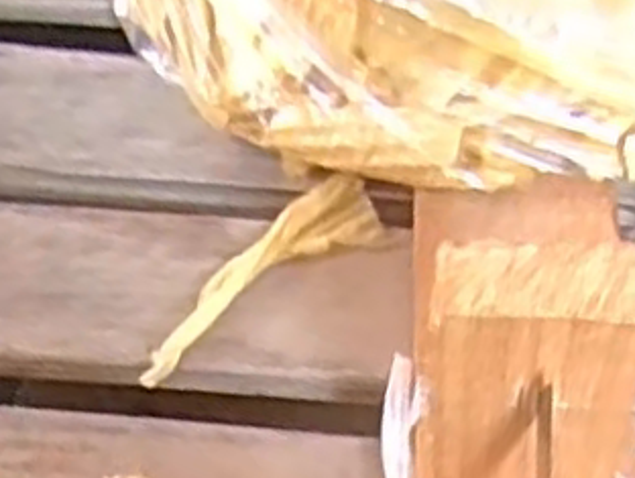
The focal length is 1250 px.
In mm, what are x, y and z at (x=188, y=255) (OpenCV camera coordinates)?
(-41, 5, 398)

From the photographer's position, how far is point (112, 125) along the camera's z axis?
0.428m

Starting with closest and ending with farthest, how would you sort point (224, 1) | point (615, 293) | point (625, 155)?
point (615, 293)
point (625, 155)
point (224, 1)

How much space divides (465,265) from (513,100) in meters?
0.126

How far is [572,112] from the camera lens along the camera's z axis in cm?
36.2

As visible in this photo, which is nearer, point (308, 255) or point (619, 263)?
point (619, 263)

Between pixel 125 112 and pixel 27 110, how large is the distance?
0.035 metres

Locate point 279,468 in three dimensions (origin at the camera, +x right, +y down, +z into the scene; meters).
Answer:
(-0.011, 0.065, 0.353)

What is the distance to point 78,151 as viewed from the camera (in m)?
0.425

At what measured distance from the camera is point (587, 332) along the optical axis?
238mm

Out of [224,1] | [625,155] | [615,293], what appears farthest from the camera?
[224,1]

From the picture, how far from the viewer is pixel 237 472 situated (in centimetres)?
35.3

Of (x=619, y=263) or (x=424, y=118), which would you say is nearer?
(x=619, y=263)

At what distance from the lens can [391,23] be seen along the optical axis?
14.40 inches

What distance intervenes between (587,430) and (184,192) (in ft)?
0.603

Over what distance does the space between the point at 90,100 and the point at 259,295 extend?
0.104 meters

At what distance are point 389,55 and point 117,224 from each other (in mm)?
106

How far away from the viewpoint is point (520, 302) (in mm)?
239

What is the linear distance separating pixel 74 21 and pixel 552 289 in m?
0.273

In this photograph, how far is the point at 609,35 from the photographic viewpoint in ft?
1.125

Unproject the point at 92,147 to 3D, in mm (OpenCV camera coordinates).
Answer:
(-77, -31, 424)

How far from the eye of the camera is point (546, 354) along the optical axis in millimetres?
247
